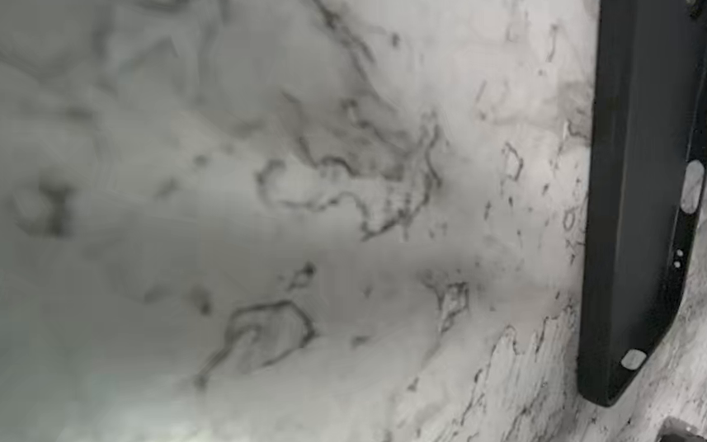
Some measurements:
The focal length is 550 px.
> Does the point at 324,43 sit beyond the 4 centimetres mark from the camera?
Yes
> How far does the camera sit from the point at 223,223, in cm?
7.3 centimetres
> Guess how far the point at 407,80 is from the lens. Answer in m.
0.087 metres
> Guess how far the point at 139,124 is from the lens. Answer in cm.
6.5 centimetres
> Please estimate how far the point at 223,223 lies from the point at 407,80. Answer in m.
0.034 metres
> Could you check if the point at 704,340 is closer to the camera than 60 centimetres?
Yes
